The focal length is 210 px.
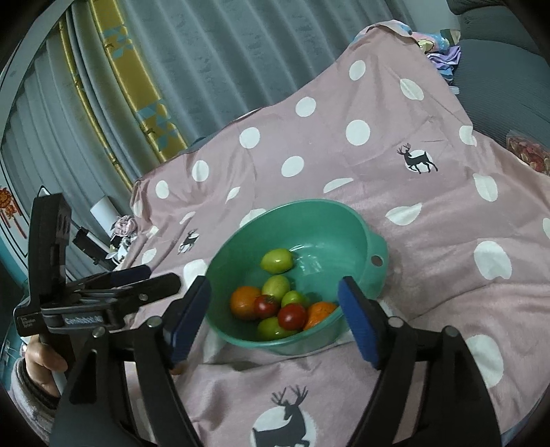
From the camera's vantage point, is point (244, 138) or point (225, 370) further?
point (244, 138)

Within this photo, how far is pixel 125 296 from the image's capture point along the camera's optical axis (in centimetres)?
10.8

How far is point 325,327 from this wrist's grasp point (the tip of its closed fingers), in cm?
5.5

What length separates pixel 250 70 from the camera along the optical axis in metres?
0.838

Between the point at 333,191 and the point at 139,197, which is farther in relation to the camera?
the point at 139,197

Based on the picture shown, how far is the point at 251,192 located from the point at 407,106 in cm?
46.9

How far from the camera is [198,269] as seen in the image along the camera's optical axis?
0.381 meters

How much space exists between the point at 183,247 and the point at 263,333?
396mm

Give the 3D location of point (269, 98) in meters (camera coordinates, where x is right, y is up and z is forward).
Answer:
(-0.034, 0.636, 0.931)

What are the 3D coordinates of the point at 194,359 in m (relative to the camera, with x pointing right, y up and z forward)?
(-0.115, -0.190, 0.237)

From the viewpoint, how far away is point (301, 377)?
0.172 meters

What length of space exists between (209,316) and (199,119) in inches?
40.76

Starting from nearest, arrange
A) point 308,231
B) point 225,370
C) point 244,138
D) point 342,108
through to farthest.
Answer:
point 225,370, point 308,231, point 342,108, point 244,138

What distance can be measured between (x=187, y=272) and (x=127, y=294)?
0.960ft

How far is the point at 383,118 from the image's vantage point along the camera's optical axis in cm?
42.2

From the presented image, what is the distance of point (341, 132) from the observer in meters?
0.502

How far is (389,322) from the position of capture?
0.073m

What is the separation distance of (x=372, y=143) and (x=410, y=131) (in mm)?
108

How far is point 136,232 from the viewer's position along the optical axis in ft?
2.693

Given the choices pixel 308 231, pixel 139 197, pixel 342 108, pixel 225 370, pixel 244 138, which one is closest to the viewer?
pixel 225 370

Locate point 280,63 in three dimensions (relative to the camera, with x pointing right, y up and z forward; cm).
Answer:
(2.0, 77.4, 79.9)

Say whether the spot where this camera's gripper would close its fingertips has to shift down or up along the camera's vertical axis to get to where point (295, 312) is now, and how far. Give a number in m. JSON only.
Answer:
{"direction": "down", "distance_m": 0.047}

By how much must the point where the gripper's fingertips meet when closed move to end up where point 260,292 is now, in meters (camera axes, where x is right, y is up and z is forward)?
(-0.022, -0.050, 0.134)

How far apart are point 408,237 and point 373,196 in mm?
118

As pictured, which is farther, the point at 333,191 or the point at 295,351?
the point at 333,191

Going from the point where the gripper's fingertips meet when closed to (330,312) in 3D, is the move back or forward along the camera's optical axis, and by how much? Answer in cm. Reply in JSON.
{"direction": "forward", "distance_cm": 6.1}

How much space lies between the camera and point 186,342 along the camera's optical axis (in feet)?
0.244
